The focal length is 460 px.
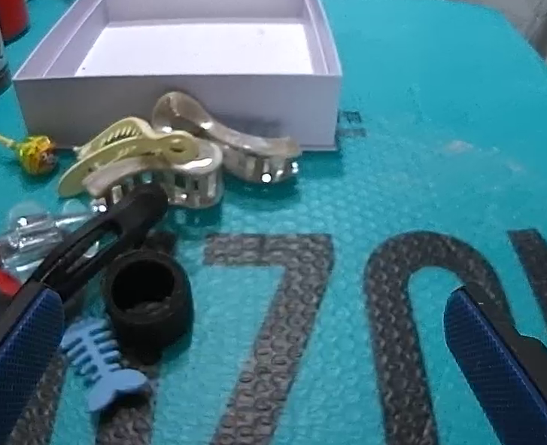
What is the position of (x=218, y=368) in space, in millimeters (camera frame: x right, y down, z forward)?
(-24, 67, 203)

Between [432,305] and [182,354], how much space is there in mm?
126

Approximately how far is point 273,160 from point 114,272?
0.112 m

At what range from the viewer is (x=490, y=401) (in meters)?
0.089

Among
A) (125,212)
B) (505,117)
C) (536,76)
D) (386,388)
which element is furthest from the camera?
(536,76)

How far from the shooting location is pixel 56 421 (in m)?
0.176

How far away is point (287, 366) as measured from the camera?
20.5cm

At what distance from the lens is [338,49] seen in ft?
1.349

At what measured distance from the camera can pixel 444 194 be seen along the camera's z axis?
0.934 feet

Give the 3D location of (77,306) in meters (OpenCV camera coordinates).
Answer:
(-0.098, 0.045, 0.217)

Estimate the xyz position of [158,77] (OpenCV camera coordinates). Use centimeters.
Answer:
(-7.0, -8.7, 26.6)

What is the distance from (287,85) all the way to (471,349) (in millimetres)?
211

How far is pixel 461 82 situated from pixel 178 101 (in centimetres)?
26.0

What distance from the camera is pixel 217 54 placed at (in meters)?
0.394

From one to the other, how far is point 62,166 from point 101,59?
0.486 feet

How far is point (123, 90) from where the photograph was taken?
27.1 cm

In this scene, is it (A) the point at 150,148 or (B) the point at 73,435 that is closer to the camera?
(B) the point at 73,435

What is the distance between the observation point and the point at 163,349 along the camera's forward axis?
207 millimetres

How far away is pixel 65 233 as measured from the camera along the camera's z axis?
0.759 feet

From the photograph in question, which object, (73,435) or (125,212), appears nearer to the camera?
(73,435)

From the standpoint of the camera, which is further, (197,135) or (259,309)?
(197,135)

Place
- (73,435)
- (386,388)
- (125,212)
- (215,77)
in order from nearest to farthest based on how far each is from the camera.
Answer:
(73,435) → (386,388) → (125,212) → (215,77)
